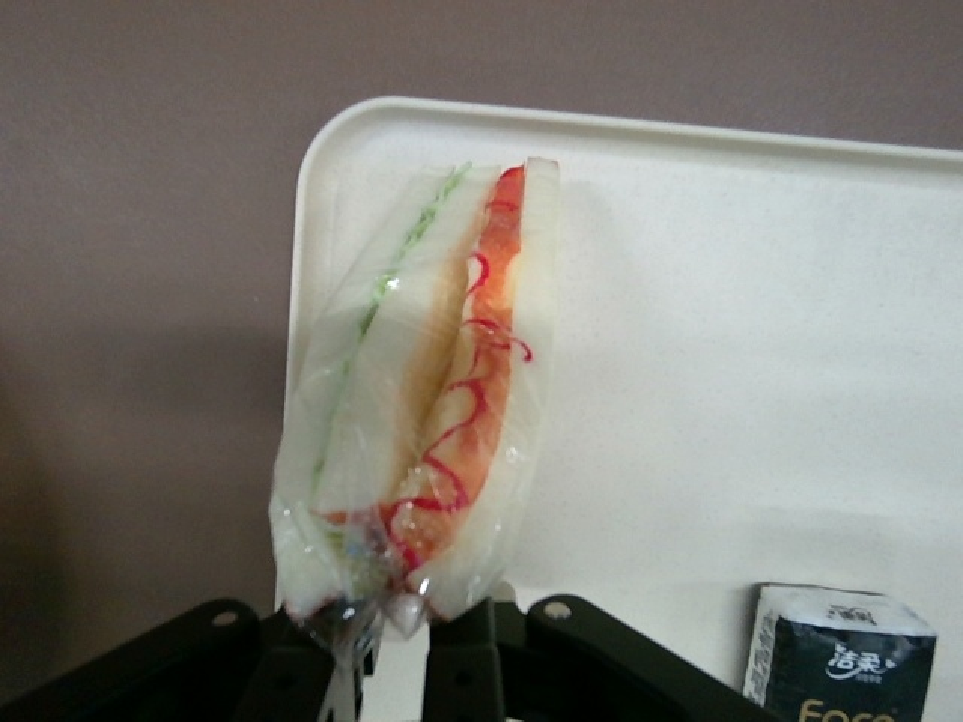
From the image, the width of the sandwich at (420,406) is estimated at 2 inches.
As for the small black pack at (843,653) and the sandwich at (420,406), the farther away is the small black pack.
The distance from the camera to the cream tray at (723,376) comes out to 9 inches.
